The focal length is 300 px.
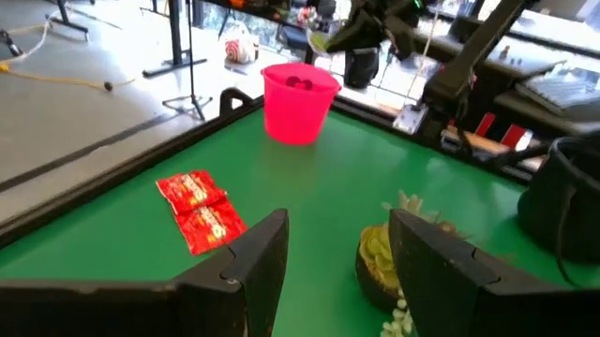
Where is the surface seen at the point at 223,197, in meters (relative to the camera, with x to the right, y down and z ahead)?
(-0.112, 0.037, 0.428)

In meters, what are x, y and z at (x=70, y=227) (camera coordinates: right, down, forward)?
(-0.269, 0.066, 0.348)

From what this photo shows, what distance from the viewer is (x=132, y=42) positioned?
313.7 cm

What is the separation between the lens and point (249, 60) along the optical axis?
3.29 m

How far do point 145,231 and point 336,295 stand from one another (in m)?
0.24

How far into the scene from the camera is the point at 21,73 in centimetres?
225.3

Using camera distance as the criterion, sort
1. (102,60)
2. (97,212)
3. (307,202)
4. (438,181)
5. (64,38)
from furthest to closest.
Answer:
(64,38), (102,60), (438,181), (307,202), (97,212)

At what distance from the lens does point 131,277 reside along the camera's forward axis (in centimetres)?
31.5

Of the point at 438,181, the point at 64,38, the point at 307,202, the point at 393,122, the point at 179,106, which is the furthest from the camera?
the point at 64,38

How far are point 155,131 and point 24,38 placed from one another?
1960 mm

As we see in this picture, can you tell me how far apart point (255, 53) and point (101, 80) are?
1541mm

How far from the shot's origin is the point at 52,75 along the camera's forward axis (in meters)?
2.32

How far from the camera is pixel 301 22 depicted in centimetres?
187.0

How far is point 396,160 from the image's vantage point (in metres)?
0.61

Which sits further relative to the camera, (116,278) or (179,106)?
(179,106)

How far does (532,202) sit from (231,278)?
55.9cm

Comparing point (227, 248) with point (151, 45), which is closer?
point (227, 248)

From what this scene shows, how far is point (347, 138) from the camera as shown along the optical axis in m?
0.64

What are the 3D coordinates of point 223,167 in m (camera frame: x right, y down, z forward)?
(-0.128, -0.007, 0.491)

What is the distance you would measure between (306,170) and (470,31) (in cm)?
85.2

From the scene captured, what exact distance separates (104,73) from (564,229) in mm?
3031

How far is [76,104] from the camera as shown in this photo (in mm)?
2077

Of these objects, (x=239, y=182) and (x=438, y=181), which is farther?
(x=438, y=181)
